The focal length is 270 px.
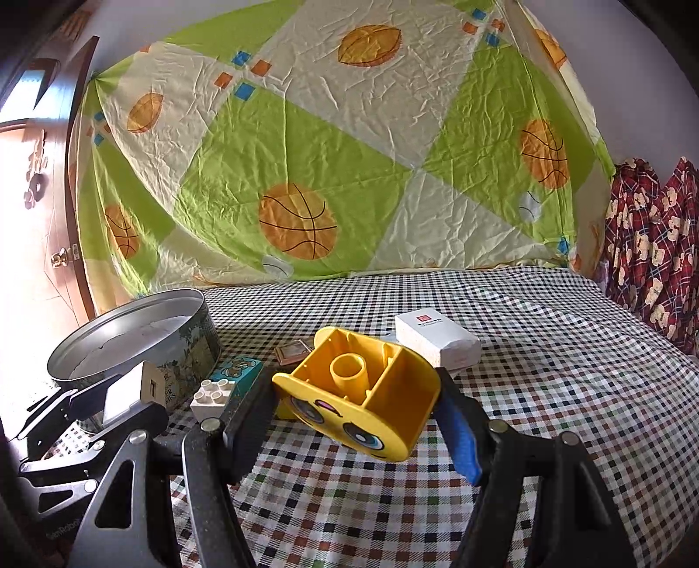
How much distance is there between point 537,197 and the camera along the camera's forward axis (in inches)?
17.40

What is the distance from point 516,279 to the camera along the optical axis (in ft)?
1.413

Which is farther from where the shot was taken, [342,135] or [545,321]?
[342,135]

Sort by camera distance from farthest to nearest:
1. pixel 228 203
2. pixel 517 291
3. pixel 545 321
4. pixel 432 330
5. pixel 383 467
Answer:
pixel 228 203 > pixel 517 291 > pixel 545 321 > pixel 432 330 > pixel 383 467

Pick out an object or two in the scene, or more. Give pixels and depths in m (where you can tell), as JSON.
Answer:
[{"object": "yellow face-printed toy block", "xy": [362, 395]}, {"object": "checked cloth", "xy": [546, 358], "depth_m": 0.223}, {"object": "white box", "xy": [437, 342], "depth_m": 0.190}, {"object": "white studded brick", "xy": [211, 400], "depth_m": 0.171}, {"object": "tin", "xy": [135, 344], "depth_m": 0.324}, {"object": "teal printed block", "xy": [237, 371], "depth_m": 0.217}]

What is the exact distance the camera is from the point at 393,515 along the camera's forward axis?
0.374ft

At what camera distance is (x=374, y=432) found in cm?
8.0

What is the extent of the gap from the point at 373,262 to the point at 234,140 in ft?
1.281

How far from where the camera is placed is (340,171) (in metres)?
0.464

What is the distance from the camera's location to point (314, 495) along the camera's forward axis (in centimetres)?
13.2

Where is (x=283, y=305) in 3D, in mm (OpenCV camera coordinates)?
(-119, 8, 451)

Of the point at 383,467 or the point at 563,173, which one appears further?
the point at 563,173

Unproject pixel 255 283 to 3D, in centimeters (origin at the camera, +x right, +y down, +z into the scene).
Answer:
(-22.1, -3.9, 58.5)

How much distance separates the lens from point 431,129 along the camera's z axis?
0.423 meters

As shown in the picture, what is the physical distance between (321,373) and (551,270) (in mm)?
550

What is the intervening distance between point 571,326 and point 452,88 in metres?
0.481

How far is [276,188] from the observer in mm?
478

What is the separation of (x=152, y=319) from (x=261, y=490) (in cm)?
38.8
